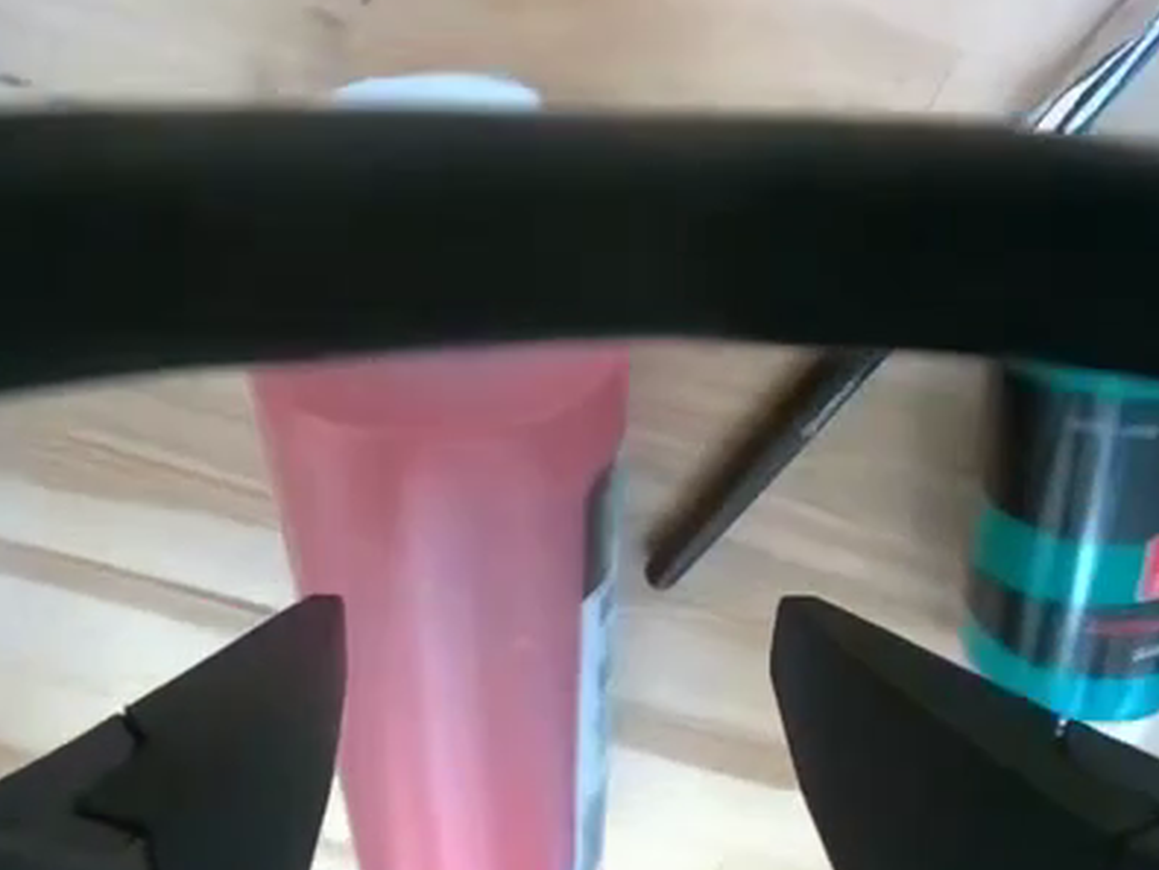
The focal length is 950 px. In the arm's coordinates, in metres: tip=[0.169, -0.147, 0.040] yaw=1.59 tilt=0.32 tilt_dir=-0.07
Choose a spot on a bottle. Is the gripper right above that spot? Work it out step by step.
Bottle: pixel (1122, 461)
Going straight down, the gripper lands at: (578, 547)
Gap right in the picture ≈ 0.068 m
Gap up in the picture ≈ 0.009 m
Picture right, in the arm's axes = (cos(yaw), sin(yaw)) = (cos(1.59), sin(1.59)) = (-0.019, 1.000)
Picture up, in the arm's axes = (-sin(yaw), cos(yaw)) = (-1.000, -0.019)
Move = gap right × picture right + gap up × picture up = 0.068 × (-0.019, 1.000) + 0.009 × (-1.000, -0.019) = (-0.010, 0.068) m
Goal = tip + move = (0.169, -0.147) + (-0.010, 0.068) = (0.159, -0.079) m
Distance to move = √((-0.010)² + 0.068²) = 0.069 m
Lined up (within 0.02 m)? 0.069 ≥ 0.02, so no
